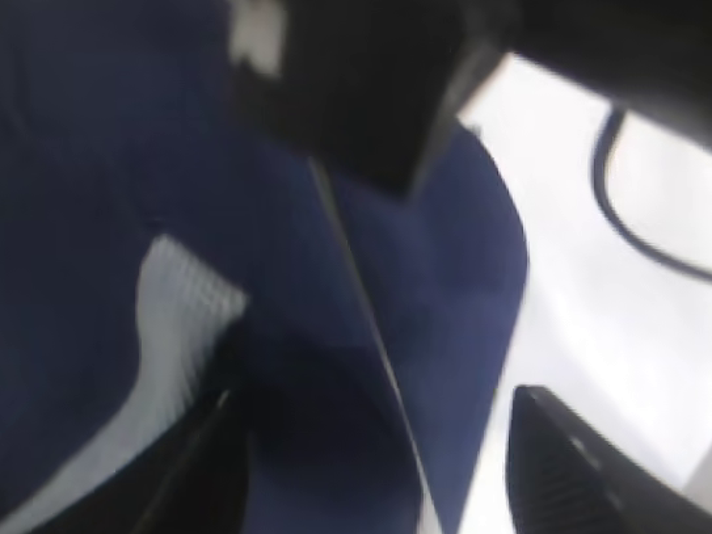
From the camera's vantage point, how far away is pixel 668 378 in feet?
1.589

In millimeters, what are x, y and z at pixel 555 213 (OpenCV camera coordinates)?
(143, -39, 461)

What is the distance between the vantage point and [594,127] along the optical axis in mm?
508

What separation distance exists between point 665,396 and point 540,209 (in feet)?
0.557

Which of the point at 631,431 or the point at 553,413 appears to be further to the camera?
the point at 631,431

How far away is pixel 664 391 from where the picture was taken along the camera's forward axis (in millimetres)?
478

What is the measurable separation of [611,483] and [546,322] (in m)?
0.365

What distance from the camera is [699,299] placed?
52.7cm

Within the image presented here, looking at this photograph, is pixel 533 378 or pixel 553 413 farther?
pixel 533 378

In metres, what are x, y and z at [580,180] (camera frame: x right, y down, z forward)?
(0.169, -0.065, 0.484)

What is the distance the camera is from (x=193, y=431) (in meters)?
0.098

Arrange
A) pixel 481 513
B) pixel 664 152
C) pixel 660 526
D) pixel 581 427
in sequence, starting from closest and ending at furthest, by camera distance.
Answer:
pixel 660 526
pixel 581 427
pixel 481 513
pixel 664 152

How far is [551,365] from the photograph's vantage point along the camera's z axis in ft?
1.412

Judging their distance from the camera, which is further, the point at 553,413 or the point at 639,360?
the point at 639,360

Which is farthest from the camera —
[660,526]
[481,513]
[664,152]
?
[664,152]

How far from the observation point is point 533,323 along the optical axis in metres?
0.430

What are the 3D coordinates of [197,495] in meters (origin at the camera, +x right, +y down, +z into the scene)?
(-0.022, 0.032, 0.091)

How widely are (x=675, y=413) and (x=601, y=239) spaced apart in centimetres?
14.0

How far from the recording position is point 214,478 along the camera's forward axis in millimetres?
98

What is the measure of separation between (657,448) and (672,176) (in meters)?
0.231

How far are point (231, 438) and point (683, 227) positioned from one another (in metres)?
0.528

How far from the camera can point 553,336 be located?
0.437 metres

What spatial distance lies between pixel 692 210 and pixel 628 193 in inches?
3.32
